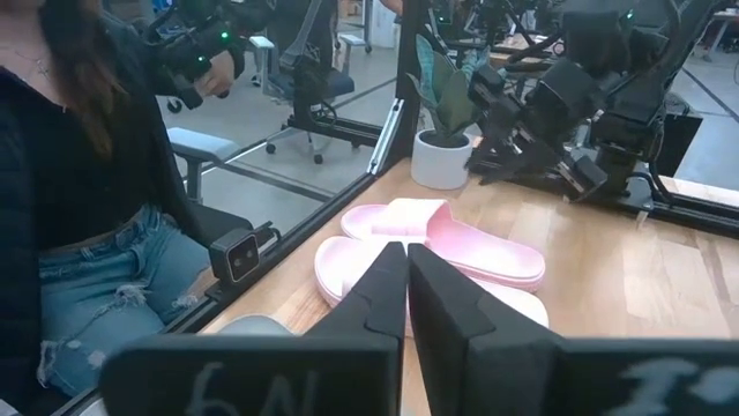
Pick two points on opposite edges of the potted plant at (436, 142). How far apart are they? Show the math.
Physical size ≈ 20.3 cm
Endpoints: (429, 187), (449, 61)
Size in the image = sqrt((449 - 429)^2 + (187 - 61)^2) = 128 px
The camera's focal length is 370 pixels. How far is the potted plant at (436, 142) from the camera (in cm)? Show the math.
Distance = focal length * physical size / size in the image = 370 * 20.3 / 128 = 58.7 cm
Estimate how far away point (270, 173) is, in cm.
250.3
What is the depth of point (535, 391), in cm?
4.2
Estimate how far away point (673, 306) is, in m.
0.417
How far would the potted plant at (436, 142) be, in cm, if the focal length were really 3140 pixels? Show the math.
Distance = focal length * physical size / size in the image = 3140 * 20.3 / 128 = 498.0 cm
